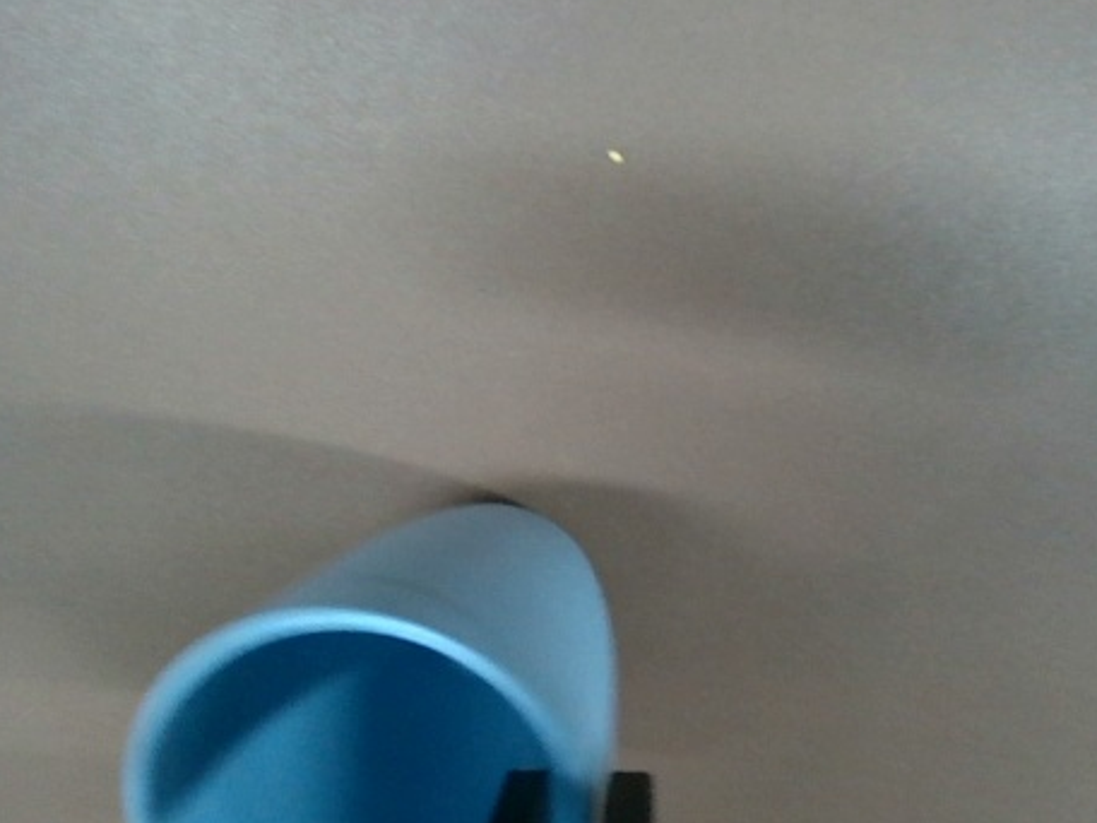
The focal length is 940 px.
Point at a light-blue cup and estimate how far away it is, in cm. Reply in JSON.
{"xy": [325, 747], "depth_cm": 19.5}
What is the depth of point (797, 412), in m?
0.243
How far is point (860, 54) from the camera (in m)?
0.213
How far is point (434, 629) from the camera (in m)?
0.143
